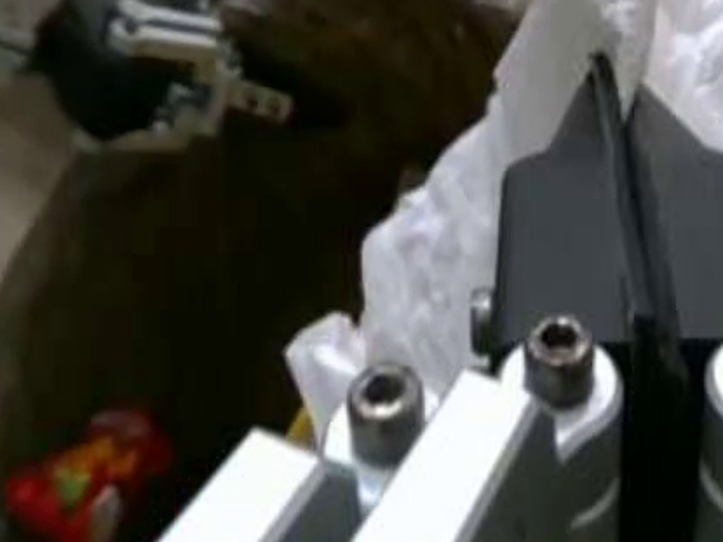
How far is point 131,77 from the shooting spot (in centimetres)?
34.0

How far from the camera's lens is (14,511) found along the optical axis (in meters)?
0.337

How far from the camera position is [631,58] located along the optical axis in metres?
0.132

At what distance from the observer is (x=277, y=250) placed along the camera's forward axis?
41.4 centimetres

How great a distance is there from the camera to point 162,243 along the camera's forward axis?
1.278 ft

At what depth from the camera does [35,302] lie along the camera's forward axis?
0.355 m

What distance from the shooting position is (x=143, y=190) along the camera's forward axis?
38.2cm

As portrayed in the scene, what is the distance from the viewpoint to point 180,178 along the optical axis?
0.389 m

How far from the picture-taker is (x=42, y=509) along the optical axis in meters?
0.338

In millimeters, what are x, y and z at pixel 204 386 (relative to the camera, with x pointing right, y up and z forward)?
(-67, -37, 409)
